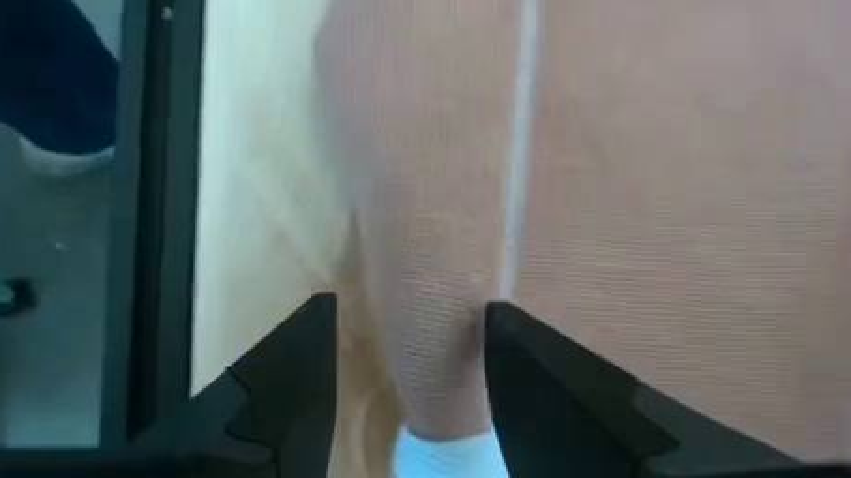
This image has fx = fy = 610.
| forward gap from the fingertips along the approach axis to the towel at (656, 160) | 3.8 centimeters. |
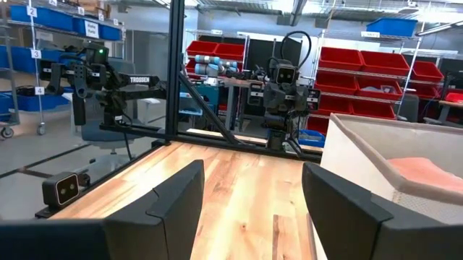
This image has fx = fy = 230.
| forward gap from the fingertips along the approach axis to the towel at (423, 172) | 19.3 centimeters. |
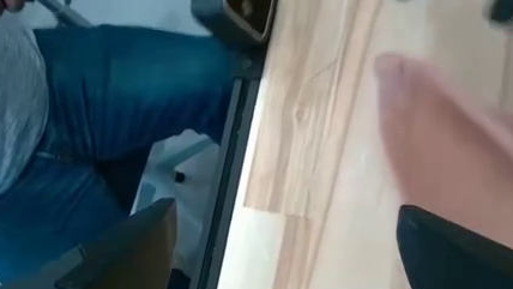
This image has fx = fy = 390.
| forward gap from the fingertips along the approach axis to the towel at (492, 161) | 6.6 centimeters. |
